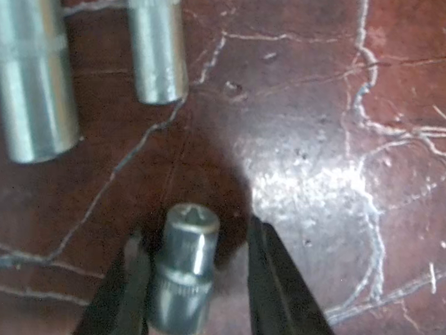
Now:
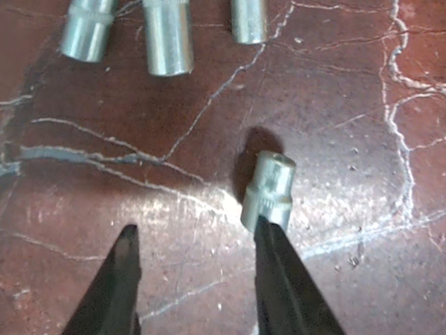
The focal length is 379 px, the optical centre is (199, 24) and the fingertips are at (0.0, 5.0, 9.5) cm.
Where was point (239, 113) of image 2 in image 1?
[155, 187]
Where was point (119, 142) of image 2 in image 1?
out of view
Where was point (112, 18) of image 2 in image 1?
out of view
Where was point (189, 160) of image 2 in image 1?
[87, 256]
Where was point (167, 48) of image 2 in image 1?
[33, 121]
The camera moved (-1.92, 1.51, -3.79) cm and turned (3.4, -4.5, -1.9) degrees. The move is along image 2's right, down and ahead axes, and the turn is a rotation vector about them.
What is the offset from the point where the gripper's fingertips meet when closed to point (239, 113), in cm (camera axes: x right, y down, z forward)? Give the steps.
Match in image 1: (155, 187)
Lens distortion: small
With the camera's turn undone = (155, 187) rotated by (-3.4, 4.5, 1.9) degrees = (178, 212)
Parallax in y = 212 − 113 = 99 px
Pixels from centre = 212 − 24 = 188 px
Depth = (focal length × move down − pixels from centre × move ahead) / parallax = (379 × 1.51 − 188 × (-3.79)) / 99 = (572.29 − (-712.52)) / 99 = 1284.81 / 99 = 13.0 cm
Right of the camera ≈ 1.4 cm
Down from the camera ≈ 2.8 cm
From the fingertips = (right, down, depth) − fingertips = (1.4, 2.8, 13.0) − (0.0, 5.0, 9.5) = (1.4, -2.2, 3.5) cm
Would the fingertips close on that exact spot? no
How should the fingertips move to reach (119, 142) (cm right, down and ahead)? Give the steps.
Match in image 1: out of view, so can't triangulate
Estimated depth ≈ 13.0 cm
Right of the camera ≈ -2.8 cm
Down from the camera ≈ 3.8 cm
From the fingertips = (right, down, depth) − fingertips = (-2.8, 3.8, 13.0) − (0.0, 5.0, 9.5) = (-2.8, -1.2, 3.5) cm
Would the fingertips close on that exact spot? no
